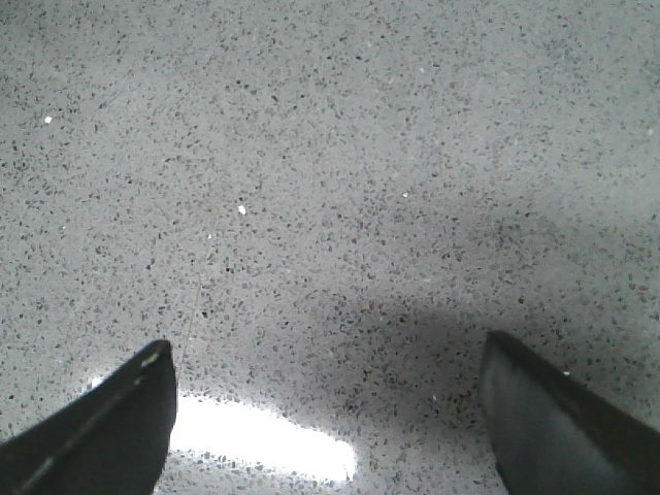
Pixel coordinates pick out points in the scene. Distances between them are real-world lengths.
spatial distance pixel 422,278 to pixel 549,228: 6.5 centimeters
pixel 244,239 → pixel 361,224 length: 5.9 centimeters
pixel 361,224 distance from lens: 25.4 centimeters
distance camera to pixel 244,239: 25.7 centimeters
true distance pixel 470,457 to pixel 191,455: 12.7 centimeters
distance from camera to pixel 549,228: 24.5 centimeters
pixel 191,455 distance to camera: 23.8 centimeters
